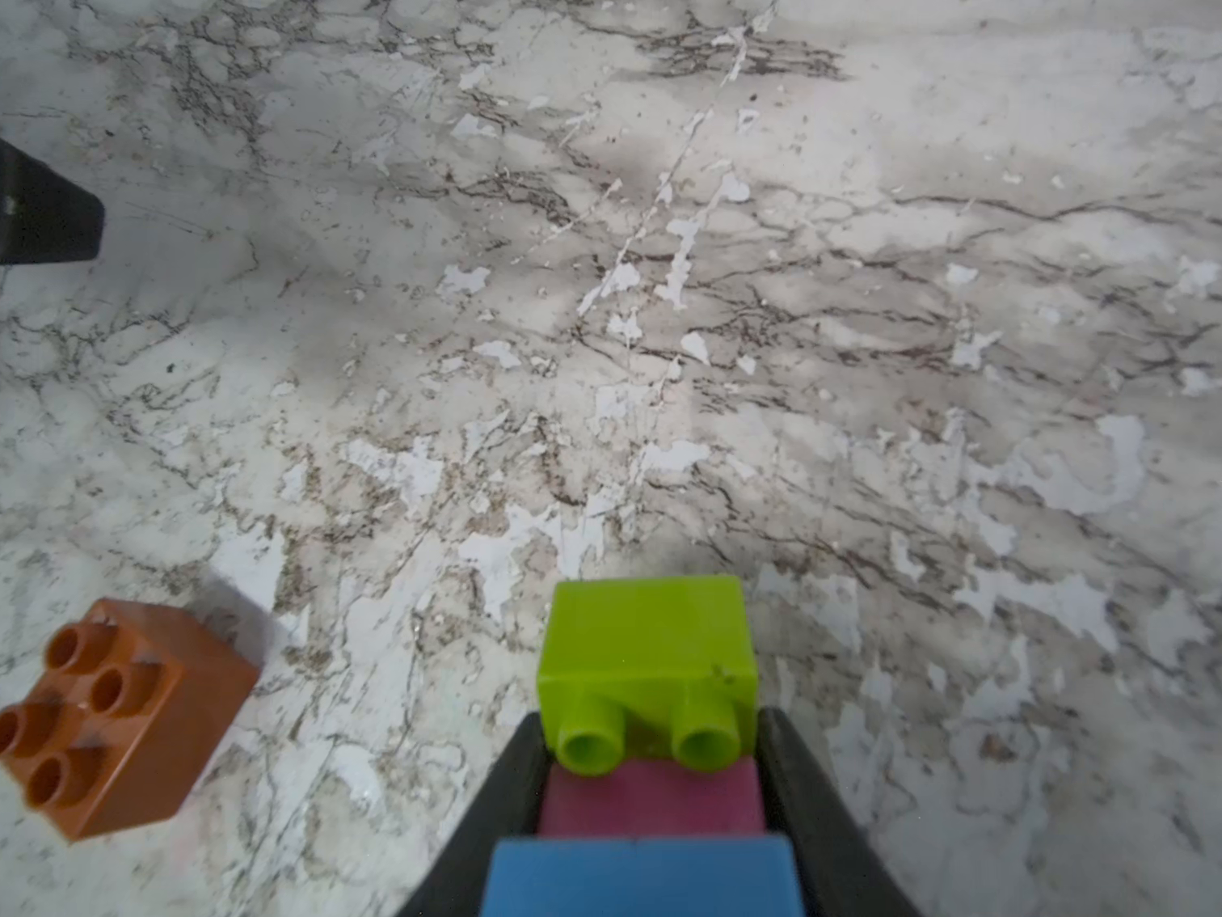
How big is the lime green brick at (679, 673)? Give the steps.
Real size ~ 3.0 cm
Edge pixels: (537, 679), (757, 671)
Size in pixels = sqrt((757 - 537)**2 + (679 - 671)**2) = 220 px
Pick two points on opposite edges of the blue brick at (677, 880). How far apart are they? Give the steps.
Real size ~ 3.2 cm
Edge pixels: (487, 880), (797, 880)
Size in pixels = 797 - 487 = 310 px
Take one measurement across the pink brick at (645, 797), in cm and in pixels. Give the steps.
Real size ~ 3.0 cm
Edge pixels: (543, 799), (761, 796)
Size in pixels = sqrt((761 - 543)**2 + (799 - 796)**2) = 218 px
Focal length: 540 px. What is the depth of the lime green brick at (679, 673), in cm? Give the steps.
Depth = focal length * real size / size in pixels = 540 * 3.0 / 220 = 7.4 cm
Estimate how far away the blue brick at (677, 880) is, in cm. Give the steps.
Depth = focal length * real size / size in pixels = 540 * 3.2 / 310 = 5.6 cm
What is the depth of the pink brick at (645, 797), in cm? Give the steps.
Depth = focal length * real size / size in pixels = 540 * 3.0 / 218 = 7.4 cm
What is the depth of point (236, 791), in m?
0.117
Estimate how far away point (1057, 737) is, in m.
0.096
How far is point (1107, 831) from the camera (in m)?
0.090
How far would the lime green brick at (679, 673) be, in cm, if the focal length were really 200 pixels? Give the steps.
Depth = focal length * real size / size in pixels = 200 * 3.0 / 220 = 2.7 cm
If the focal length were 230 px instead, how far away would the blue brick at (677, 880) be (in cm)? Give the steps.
Depth = focal length * real size / size in pixels = 230 * 3.2 / 310 = 2.4 cm
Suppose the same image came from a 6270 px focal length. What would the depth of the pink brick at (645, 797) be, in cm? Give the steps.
Depth = focal length * real size / size in pixels = 6270 * 3.0 / 218 = 86.3 cm
